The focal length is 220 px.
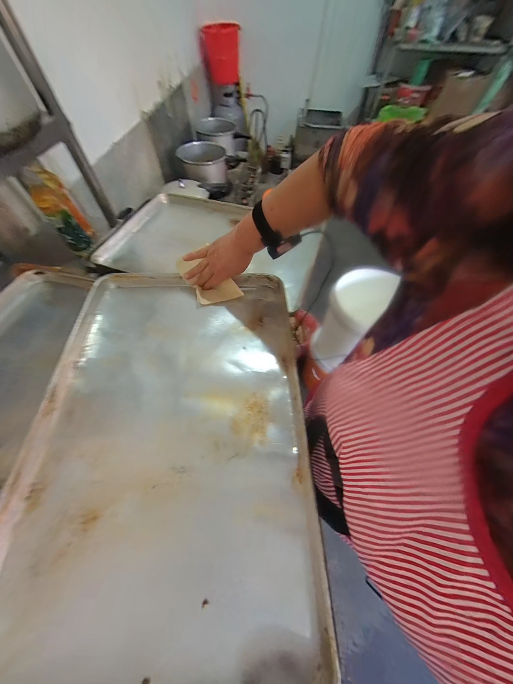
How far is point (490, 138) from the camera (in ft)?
0.510

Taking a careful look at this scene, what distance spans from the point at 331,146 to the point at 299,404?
14.03 inches

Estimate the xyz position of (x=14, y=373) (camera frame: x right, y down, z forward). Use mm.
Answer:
(-465, 60, 430)

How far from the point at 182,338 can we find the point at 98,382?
0.537 feet

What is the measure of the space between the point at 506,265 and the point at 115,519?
478 millimetres

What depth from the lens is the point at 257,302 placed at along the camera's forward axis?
499 millimetres

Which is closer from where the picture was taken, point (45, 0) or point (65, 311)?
point (65, 311)

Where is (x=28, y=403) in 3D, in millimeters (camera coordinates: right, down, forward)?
(-419, 114, 413)

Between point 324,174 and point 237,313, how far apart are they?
27.6cm

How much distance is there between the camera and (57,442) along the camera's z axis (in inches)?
13.28

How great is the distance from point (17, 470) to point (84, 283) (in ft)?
1.274

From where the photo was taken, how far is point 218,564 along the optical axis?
28.1cm

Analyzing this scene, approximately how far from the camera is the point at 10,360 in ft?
1.459

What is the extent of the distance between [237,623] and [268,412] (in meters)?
0.241

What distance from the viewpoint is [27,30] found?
1.103 m

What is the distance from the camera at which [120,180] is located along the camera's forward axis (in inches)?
49.31

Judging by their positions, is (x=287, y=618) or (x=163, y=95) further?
(x=163, y=95)

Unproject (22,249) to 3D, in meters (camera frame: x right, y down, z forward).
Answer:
(-0.807, -0.320, 0.773)

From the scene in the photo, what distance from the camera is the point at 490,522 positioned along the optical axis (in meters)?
0.145

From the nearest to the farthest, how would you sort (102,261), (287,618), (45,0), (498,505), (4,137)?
1. (498,505)
2. (287,618)
3. (4,137)
4. (102,261)
5. (45,0)

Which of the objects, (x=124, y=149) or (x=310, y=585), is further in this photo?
(x=124, y=149)

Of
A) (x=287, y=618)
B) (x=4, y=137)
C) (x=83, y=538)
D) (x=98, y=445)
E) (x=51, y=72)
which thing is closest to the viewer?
(x=287, y=618)

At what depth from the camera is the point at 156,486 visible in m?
0.318
